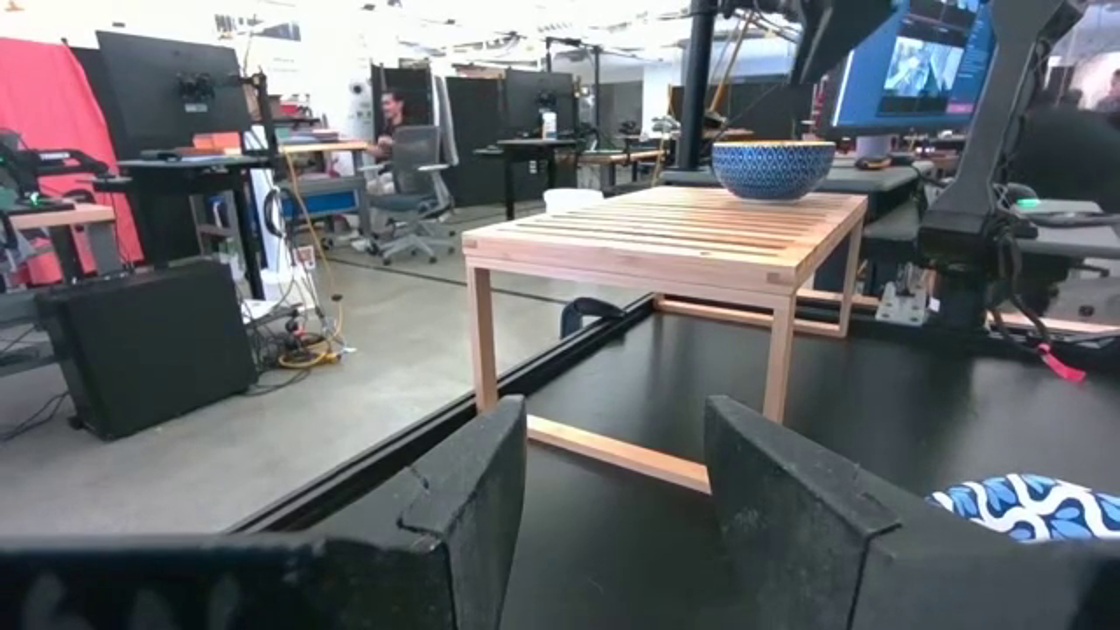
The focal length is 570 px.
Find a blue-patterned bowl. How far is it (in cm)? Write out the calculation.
Location: (772, 172)
Endpoints: (714, 170), (828, 170)
Size in pixels = 828 - 714 = 114 px
Physical size ≈ 10.6 cm
Distance = focal length · physical size / size in pixels = 570 · 10.6 / 114 = 53.0 cm
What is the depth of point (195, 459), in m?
2.036
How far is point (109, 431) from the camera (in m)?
2.109
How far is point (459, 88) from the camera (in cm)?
473.5
